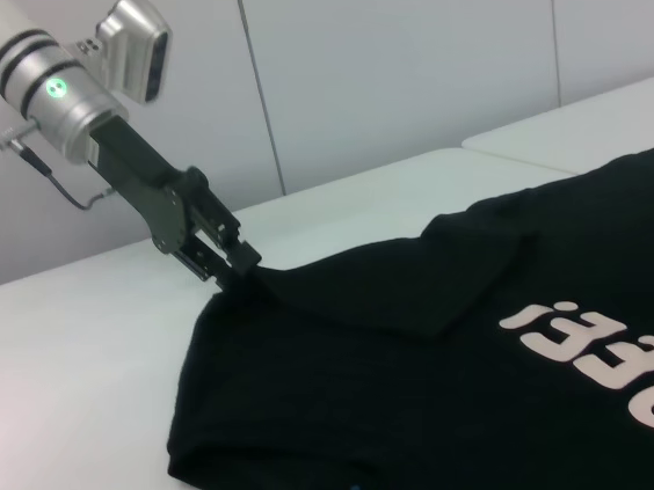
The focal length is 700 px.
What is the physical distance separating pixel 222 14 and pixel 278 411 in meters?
0.532

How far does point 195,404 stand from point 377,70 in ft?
1.810

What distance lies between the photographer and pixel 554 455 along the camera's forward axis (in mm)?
319

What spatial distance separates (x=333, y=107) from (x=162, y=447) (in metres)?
0.547

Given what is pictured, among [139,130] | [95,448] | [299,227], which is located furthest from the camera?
[139,130]

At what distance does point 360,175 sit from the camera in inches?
32.04

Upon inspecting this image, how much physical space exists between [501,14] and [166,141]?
0.442 meters

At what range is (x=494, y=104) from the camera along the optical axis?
3.003ft

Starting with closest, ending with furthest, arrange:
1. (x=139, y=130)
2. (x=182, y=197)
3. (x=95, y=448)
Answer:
(x=95, y=448), (x=182, y=197), (x=139, y=130)

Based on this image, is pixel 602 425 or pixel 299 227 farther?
pixel 299 227

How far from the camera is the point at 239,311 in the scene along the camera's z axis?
1.718 ft

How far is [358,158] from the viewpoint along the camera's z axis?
880 millimetres

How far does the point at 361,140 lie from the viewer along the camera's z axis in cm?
87.4

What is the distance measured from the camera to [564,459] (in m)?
0.316

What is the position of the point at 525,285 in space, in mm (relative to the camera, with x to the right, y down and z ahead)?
(135, 28, 479)

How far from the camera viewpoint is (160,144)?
80.2 centimetres

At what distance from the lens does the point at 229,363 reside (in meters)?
0.457

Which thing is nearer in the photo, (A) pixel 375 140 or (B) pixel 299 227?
(B) pixel 299 227

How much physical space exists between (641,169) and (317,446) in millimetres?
438

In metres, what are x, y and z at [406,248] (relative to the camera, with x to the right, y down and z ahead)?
(0.063, 0.003, 0.553)

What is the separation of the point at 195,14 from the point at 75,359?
42.7 cm

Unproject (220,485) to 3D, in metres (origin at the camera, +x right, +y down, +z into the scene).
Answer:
(-0.052, 0.118, 0.346)

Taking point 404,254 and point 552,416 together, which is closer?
point 552,416
